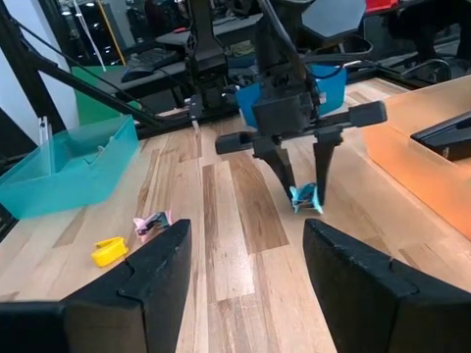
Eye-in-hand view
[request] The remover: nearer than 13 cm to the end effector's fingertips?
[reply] nope
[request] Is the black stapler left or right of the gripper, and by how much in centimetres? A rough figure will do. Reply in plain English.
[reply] Something like 28 cm right.
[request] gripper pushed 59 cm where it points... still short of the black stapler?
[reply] nope
